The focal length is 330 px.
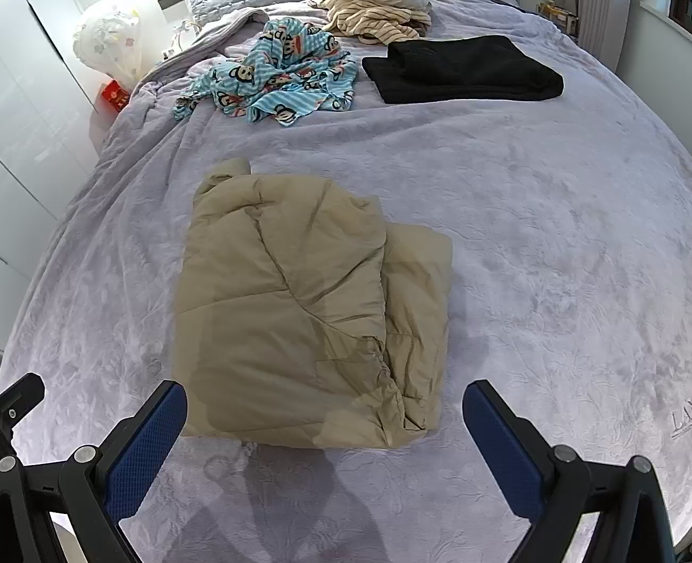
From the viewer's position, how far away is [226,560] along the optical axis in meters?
0.224

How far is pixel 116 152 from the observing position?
0.661m

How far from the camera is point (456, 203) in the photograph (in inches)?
17.70

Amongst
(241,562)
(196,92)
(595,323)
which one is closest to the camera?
(241,562)

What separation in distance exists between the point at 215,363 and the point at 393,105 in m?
0.588

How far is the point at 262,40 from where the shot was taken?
0.589 m

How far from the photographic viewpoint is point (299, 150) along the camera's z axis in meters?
0.547

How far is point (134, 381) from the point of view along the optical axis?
35.8 centimetres

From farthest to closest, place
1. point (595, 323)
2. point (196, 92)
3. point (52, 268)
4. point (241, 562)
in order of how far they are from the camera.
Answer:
point (196, 92)
point (52, 268)
point (595, 323)
point (241, 562)

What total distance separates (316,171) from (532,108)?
0.508 m

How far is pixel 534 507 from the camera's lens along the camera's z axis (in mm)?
57

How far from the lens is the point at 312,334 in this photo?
0.260m

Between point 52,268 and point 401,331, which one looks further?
point 52,268

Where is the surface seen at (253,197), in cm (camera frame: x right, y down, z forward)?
(-9.6, -8.8, 32.9)

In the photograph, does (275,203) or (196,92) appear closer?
(275,203)

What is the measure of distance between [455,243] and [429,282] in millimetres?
107

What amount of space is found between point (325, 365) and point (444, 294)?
5.98 inches

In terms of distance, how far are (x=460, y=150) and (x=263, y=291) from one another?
0.424 m

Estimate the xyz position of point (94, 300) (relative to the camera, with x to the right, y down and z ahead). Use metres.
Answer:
(-0.425, 0.028, 0.440)

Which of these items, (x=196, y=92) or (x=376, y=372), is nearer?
(x=376, y=372)

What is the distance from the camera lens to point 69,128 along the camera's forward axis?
128.6 cm

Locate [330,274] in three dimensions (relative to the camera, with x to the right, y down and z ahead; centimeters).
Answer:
(-1.3, -0.6, 27.1)

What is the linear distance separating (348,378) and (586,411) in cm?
28.8
